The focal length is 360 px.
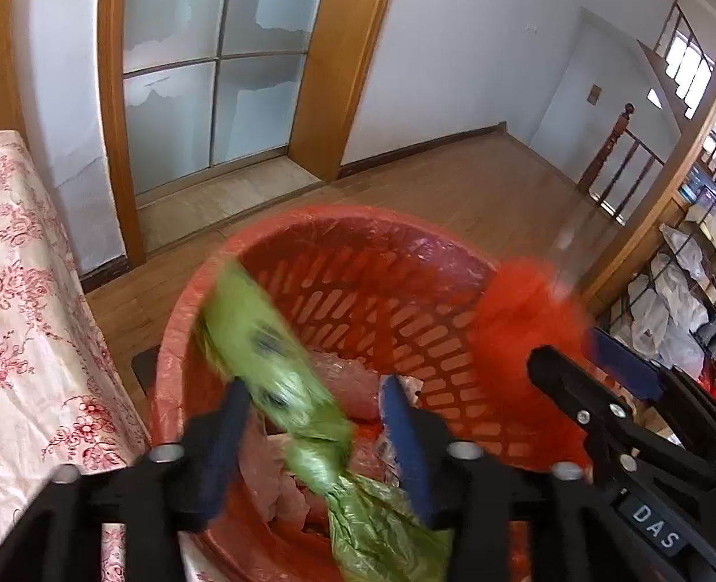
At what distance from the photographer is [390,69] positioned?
1.405 metres

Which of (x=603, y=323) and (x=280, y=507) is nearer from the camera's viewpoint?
(x=280, y=507)

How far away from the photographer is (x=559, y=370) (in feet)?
0.423

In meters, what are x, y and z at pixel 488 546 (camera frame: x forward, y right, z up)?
(0.048, 0.025, -0.045)

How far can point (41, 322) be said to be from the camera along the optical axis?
0.131 m

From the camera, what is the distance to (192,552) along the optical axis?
0.099 meters

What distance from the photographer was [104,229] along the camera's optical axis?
2.775ft

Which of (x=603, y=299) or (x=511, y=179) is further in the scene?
(x=511, y=179)

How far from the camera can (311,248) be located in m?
0.266

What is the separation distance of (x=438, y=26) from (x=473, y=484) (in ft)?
6.361

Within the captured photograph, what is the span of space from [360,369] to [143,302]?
2.979ft

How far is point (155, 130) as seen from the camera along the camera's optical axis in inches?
41.46

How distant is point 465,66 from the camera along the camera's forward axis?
73.49 inches

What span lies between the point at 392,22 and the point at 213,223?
1.116m

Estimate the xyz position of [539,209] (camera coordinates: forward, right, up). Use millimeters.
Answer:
(2332, 1345, 592)

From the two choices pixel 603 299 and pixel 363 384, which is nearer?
pixel 363 384

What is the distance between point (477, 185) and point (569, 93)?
10.897ft

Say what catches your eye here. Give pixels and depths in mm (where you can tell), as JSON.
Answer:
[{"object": "red plastic basket", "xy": [365, 243], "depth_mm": 286}, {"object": "green paw-print bag", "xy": [273, 358]}]
